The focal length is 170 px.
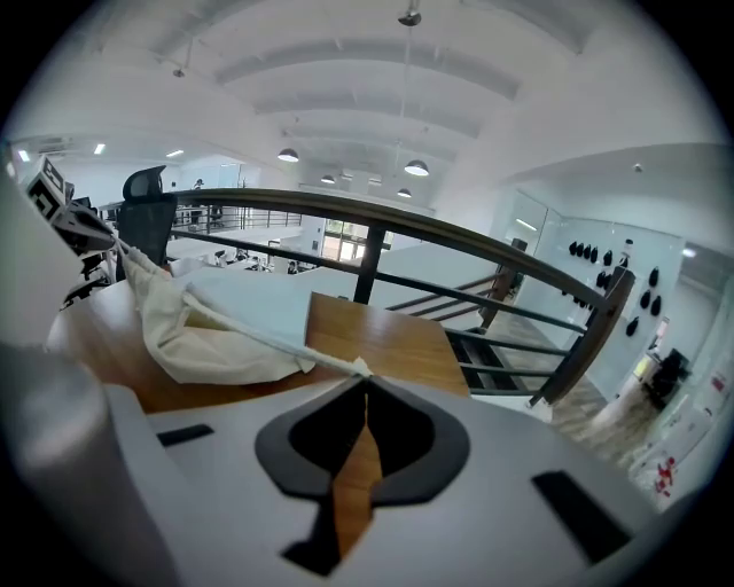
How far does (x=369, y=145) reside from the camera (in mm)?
4103

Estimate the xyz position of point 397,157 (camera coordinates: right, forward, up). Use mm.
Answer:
(925, 4363, 3923)

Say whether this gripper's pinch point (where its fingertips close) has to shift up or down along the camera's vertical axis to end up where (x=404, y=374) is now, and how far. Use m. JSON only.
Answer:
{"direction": "down", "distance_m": 0.099}

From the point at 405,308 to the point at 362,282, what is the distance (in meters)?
1.754

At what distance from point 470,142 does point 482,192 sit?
1.578m

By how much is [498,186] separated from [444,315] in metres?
2.503

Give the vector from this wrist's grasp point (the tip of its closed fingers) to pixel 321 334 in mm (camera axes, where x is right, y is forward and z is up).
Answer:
(-86, 241, -40)

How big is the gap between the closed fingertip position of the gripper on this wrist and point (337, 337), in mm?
250

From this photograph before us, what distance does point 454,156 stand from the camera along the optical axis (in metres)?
3.745

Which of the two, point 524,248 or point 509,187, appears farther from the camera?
point 509,187

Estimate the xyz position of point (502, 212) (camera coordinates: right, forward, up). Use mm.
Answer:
(2438, 2463, 1376)

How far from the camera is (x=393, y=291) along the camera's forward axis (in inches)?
87.75

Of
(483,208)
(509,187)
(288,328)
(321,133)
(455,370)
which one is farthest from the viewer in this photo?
(321,133)

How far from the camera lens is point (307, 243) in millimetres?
7928

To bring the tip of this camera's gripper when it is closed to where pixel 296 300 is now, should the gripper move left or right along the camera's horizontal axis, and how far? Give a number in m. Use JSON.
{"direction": "left", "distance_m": 0.127}

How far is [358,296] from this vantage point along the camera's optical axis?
66.5 centimetres

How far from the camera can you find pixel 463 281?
2061 mm

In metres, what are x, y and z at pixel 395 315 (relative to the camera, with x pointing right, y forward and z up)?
(0.081, 0.475, -0.073)

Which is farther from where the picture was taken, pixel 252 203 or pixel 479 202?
pixel 479 202

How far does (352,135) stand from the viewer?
3.846m

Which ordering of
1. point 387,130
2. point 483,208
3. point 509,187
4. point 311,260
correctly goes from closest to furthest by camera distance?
point 311,260 < point 509,187 < point 483,208 < point 387,130

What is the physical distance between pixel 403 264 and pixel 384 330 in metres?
1.767

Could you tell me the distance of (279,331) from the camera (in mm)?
232

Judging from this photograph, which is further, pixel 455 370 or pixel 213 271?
pixel 213 271

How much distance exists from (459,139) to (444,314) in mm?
4181

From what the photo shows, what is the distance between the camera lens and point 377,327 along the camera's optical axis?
0.412 meters

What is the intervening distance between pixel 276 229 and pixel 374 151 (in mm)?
4471
